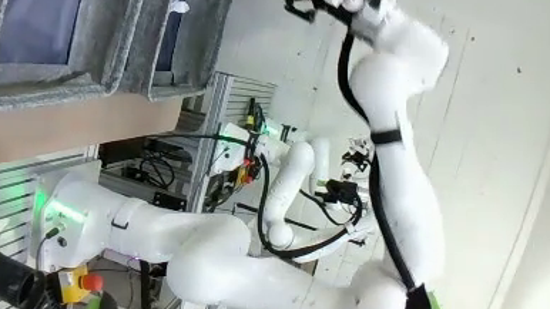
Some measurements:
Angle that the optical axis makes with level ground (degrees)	9 deg
